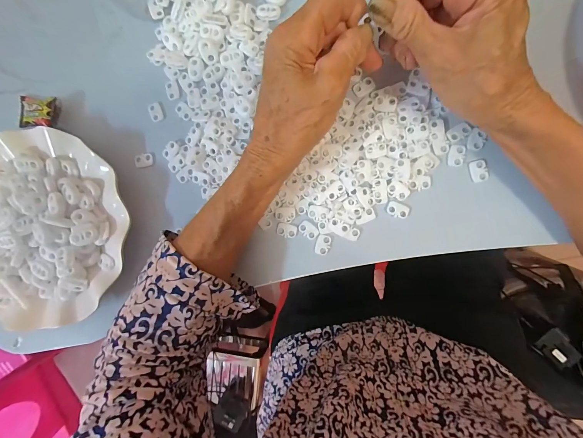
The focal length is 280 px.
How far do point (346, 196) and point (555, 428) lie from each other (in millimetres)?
243

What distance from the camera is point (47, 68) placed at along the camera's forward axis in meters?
0.285

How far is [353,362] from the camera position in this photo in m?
0.315

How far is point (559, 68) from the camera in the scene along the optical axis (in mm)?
225

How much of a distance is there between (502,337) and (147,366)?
1.493 ft

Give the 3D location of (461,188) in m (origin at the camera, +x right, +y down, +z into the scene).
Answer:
(0.145, -0.026, 0.237)

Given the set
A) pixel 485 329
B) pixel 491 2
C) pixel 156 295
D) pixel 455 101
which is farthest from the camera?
pixel 485 329

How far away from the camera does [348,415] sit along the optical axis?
0.804 ft

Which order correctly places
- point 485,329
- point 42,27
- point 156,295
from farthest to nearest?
point 485,329, point 42,27, point 156,295

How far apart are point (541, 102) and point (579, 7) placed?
13.0 centimetres

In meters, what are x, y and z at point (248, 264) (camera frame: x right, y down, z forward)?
(-0.041, 0.043, 0.265)

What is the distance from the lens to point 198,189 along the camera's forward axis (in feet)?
0.881

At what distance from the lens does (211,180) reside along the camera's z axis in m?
0.266

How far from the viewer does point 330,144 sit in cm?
25.1

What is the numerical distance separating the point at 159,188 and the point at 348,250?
0.620ft

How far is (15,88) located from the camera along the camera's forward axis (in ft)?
0.953

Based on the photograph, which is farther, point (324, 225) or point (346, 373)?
point (346, 373)

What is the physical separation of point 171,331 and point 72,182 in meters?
0.172

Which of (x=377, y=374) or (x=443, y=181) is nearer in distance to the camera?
(x=443, y=181)

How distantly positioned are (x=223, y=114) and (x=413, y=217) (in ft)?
0.649

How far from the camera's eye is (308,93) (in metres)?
0.178

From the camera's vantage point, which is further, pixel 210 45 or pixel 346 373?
pixel 346 373

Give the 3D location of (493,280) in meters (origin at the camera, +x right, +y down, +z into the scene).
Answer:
(0.303, 0.092, 0.419)
